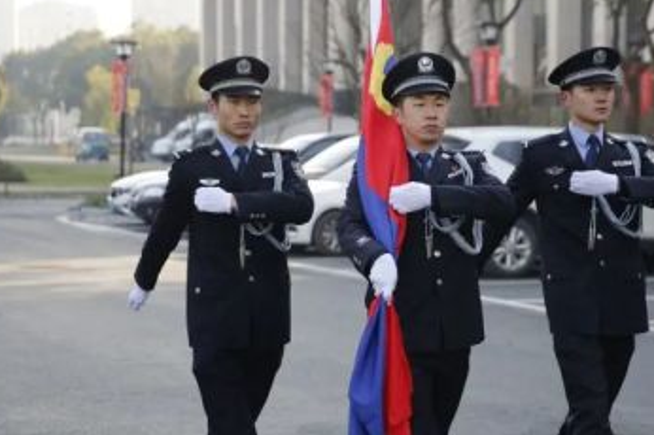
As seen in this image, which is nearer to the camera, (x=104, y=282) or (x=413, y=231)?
(x=413, y=231)

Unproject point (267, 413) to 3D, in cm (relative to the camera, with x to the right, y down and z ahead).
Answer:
(-35, 114, 1039)

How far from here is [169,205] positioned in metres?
6.72

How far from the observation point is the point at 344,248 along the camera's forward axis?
6.39m

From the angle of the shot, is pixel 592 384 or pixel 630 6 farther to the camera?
pixel 630 6

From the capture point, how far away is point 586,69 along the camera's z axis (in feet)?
22.4

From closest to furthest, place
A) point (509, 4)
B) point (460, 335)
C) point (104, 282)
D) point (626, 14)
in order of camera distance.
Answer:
point (460, 335)
point (104, 282)
point (626, 14)
point (509, 4)

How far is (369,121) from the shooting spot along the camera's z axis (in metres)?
6.40

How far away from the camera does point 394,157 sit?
250 inches

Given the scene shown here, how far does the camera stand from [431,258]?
6.32m

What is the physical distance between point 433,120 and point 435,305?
0.66 meters

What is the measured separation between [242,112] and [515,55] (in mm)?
60585

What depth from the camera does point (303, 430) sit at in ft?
32.2

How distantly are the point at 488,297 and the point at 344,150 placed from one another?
6257 millimetres

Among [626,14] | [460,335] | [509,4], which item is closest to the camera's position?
[460,335]

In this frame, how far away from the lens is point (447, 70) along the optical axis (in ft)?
20.8

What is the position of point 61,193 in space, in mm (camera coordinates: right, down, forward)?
(-6679, -589, 45338)

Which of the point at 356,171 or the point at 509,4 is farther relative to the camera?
the point at 509,4

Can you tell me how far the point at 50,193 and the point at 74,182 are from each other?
10.7m

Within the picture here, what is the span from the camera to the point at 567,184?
6.80m

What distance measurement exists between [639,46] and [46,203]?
47.9ft

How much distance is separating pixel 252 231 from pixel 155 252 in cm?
46

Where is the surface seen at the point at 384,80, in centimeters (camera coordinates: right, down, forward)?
(21, -49, 641)
